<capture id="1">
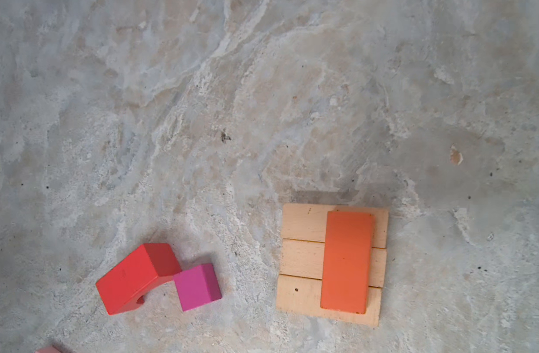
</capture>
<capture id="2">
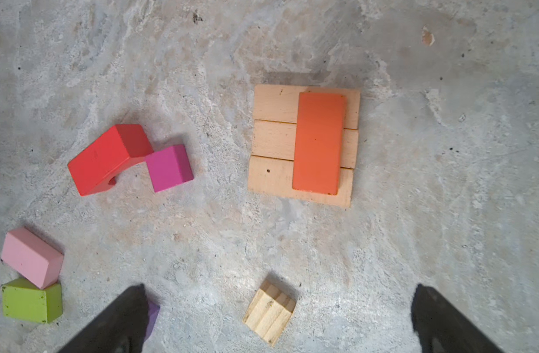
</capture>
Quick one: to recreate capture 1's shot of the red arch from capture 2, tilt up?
yes
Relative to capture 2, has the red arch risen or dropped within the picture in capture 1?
dropped
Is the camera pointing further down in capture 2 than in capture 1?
yes
